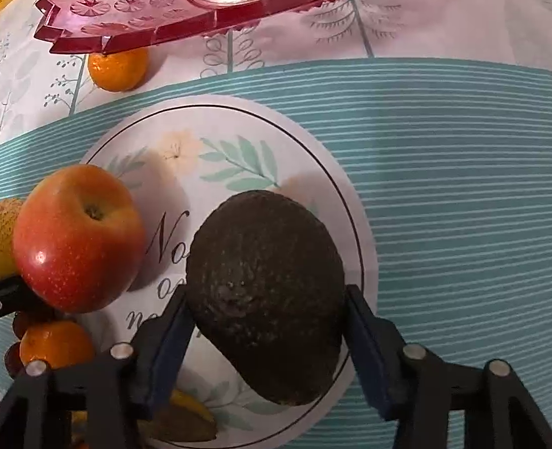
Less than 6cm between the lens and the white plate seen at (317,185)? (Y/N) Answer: N
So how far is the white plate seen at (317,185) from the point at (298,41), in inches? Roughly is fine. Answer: Roughly 3in
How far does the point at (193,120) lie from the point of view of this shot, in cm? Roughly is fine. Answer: Roughly 16cm
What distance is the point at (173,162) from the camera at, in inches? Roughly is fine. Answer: Roughly 6in
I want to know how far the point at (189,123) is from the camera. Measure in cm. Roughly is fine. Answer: Roughly 16cm
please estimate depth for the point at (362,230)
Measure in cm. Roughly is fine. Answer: Roughly 14cm
